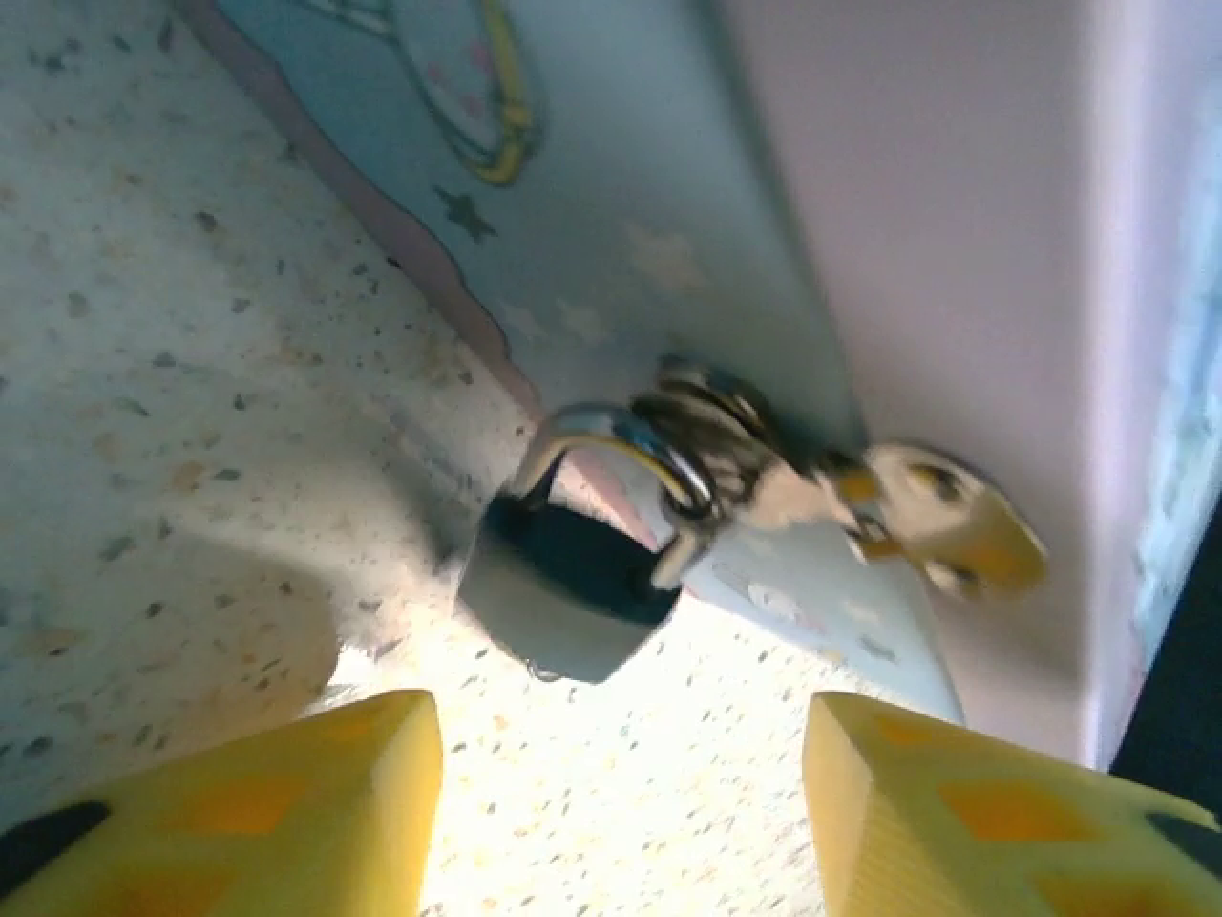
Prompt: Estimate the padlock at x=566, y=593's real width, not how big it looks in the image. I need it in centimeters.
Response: roughly 2.4 centimeters

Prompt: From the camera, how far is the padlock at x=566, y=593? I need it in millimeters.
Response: roughly 84 millimeters

